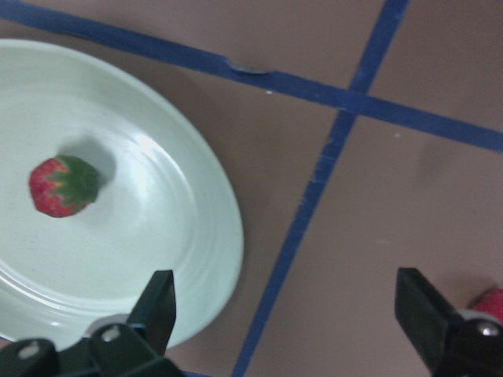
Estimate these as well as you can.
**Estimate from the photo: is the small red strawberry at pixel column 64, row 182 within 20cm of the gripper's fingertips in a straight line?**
Yes.

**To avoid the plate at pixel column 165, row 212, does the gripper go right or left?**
right

